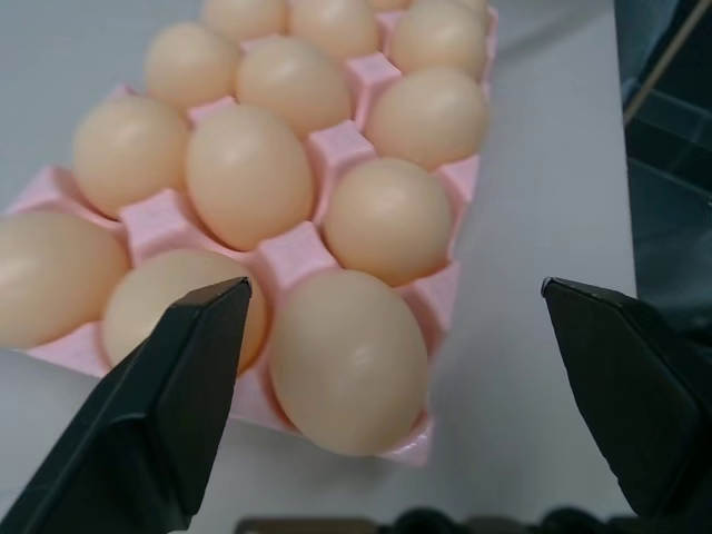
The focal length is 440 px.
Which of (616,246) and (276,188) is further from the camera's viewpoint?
(616,246)

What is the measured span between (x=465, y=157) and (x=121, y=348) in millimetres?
116

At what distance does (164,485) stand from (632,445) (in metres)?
0.073

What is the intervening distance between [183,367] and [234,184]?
7.0 centimetres

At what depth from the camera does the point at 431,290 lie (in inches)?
4.76

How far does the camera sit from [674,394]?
6.1cm

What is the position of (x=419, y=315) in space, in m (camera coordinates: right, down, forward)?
(0.018, 0.013, 0.121)

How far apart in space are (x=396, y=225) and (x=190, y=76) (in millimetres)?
94

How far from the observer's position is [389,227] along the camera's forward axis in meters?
0.117

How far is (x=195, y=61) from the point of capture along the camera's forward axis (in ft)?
0.496

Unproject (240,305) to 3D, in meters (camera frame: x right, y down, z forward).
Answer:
(-0.025, 0.008, 0.096)

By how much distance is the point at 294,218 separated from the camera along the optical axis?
0.432ft

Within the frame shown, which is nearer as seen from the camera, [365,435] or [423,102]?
[365,435]

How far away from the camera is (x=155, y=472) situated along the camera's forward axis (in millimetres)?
61

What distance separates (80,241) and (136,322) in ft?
0.123

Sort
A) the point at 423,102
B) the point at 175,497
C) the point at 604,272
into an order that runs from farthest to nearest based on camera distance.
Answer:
1. the point at 604,272
2. the point at 423,102
3. the point at 175,497

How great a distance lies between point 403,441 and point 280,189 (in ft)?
0.249

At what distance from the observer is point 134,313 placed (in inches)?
3.87

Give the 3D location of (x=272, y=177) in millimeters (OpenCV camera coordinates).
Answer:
(-24, -27, 126)

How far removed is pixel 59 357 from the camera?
0.106 metres

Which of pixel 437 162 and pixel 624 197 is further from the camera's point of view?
pixel 624 197

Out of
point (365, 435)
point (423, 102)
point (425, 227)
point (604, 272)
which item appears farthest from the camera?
point (604, 272)

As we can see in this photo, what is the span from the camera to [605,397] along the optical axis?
7.8 cm
